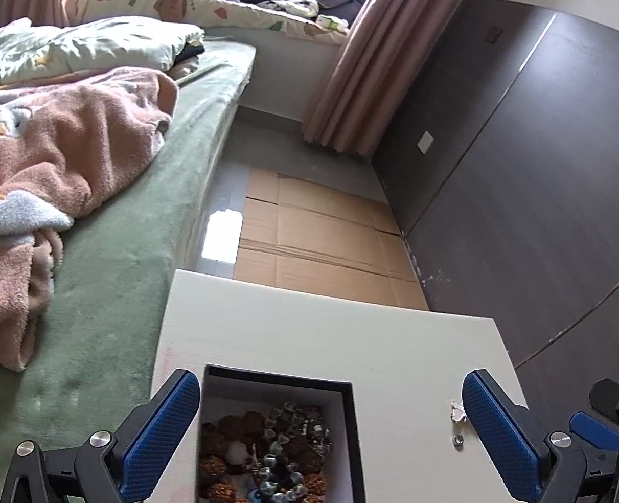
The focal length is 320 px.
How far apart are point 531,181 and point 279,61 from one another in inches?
49.55

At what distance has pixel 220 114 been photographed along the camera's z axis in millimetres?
608

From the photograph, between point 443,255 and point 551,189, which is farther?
point 443,255

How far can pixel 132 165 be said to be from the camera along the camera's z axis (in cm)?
34.2

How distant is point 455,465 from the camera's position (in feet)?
0.758

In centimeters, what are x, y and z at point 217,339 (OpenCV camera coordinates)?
(-7.9, 7.4, 25.3)

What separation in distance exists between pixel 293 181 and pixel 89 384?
1226mm

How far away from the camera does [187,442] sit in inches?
7.22

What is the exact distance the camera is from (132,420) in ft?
0.229

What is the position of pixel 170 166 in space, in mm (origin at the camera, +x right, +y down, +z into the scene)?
(-197, -123, 406)

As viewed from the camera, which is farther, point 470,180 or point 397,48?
point 397,48

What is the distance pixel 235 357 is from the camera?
0.249 m

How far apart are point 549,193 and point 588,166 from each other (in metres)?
0.143

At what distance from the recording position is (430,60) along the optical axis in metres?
1.330

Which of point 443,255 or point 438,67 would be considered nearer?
point 443,255

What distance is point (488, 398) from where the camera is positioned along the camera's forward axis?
0.256ft

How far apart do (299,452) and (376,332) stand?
16.8 cm
